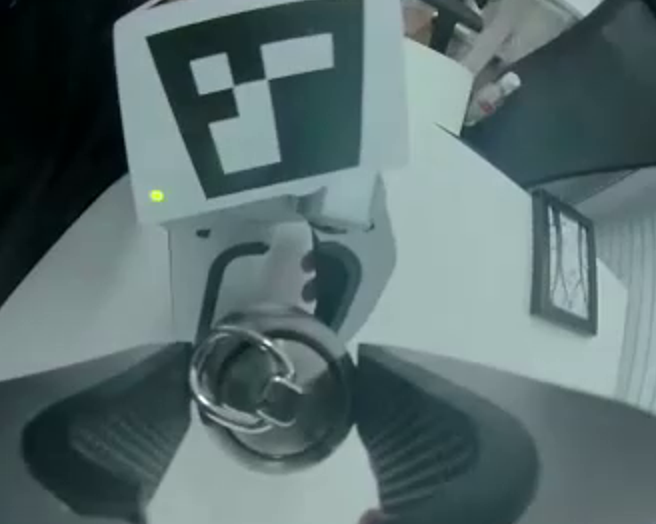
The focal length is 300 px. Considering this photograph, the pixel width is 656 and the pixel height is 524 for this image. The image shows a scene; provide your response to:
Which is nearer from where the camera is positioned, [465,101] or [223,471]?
[223,471]

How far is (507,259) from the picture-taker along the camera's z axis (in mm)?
314

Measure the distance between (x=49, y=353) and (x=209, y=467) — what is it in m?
0.149

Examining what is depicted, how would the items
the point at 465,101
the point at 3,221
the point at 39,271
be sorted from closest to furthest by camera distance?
the point at 3,221, the point at 39,271, the point at 465,101

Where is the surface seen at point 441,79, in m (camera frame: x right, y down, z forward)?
(0.313, -0.459, 0.691)

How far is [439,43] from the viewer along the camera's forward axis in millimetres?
714

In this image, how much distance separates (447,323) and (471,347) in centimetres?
3.4

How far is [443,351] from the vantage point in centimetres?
27.2

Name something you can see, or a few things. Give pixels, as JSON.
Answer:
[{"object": "ringed lid", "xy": [275, 381]}]

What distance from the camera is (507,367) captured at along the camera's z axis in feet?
0.938

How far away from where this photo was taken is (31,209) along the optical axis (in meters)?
0.157

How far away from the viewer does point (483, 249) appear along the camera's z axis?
30.7cm

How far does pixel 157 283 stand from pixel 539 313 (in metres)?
0.363

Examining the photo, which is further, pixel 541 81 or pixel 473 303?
pixel 541 81

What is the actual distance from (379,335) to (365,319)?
2.94 inches

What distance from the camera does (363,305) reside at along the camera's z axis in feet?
0.602

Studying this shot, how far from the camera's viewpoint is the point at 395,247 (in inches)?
6.54

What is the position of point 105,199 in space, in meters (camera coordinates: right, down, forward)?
(-0.186, -0.047, 0.208)
